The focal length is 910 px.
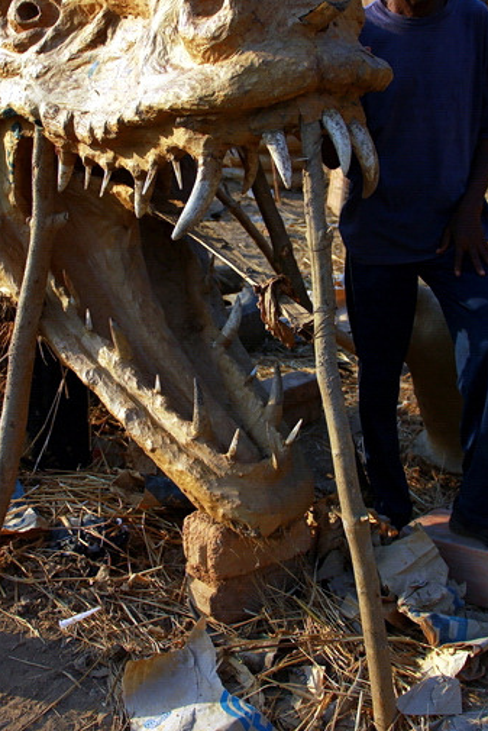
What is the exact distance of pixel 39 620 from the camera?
2786mm

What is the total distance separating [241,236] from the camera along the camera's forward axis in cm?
758

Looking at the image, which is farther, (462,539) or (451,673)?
(462,539)

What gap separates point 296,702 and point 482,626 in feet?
2.00

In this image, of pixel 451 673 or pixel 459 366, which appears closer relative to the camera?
pixel 451 673

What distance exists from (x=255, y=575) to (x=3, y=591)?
82 cm

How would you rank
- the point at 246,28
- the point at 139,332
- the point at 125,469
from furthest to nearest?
1. the point at 125,469
2. the point at 139,332
3. the point at 246,28

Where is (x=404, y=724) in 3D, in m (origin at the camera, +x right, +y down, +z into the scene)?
(0.40, 0.89, 2.33)

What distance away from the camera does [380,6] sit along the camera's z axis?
2.96 m

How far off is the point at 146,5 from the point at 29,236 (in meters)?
0.96

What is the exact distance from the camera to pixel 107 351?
2.79 meters

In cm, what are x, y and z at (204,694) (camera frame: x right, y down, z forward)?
(-10, 83, 237)

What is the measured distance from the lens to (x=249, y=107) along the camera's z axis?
2.10m

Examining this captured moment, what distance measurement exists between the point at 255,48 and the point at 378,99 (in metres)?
0.99

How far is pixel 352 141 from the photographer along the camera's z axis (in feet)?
7.28

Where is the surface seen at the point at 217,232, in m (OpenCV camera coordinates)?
(-0.22, -1.11, 7.58)

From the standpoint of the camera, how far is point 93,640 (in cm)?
271

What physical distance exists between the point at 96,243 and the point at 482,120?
134cm

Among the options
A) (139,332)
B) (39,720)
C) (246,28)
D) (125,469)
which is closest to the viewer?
(246,28)

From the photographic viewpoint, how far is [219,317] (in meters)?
3.12

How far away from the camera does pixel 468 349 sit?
2879mm

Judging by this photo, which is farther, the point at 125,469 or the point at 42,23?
the point at 125,469

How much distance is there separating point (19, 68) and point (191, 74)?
89 centimetres
